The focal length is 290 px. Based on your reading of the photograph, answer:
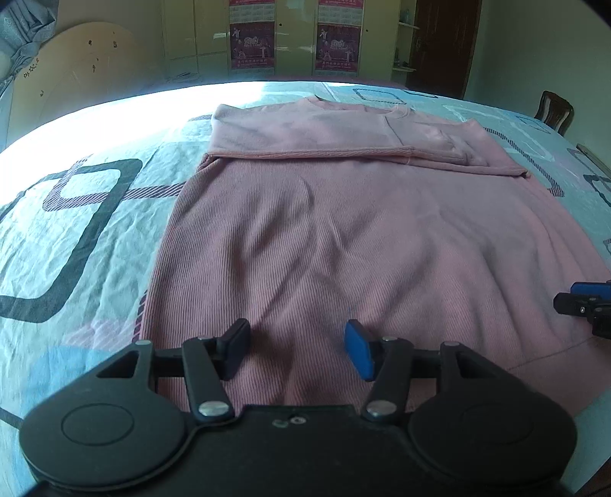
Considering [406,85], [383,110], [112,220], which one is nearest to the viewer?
[112,220]

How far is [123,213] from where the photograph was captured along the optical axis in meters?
0.237

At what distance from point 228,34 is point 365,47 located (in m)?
1.240

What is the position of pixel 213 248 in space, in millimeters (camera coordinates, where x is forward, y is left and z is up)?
(203, 63, 9)

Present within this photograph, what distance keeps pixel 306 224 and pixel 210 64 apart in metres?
2.647

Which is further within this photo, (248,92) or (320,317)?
(248,92)

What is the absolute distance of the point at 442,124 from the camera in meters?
0.452

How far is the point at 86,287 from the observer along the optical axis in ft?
0.571

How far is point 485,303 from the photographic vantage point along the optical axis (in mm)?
166

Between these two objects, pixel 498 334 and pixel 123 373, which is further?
pixel 498 334

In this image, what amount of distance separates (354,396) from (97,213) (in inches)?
11.19

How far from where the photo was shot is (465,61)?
237.8cm

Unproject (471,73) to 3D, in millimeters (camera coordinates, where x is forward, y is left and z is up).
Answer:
(2508, -2167, 2339)

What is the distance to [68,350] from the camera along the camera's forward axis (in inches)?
5.37

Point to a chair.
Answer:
[554, 111]

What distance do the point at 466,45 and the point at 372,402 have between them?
3908mm

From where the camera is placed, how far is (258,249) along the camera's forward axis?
205mm

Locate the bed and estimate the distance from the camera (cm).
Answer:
[76, 237], 21.1 cm

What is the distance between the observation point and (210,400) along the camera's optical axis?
62mm
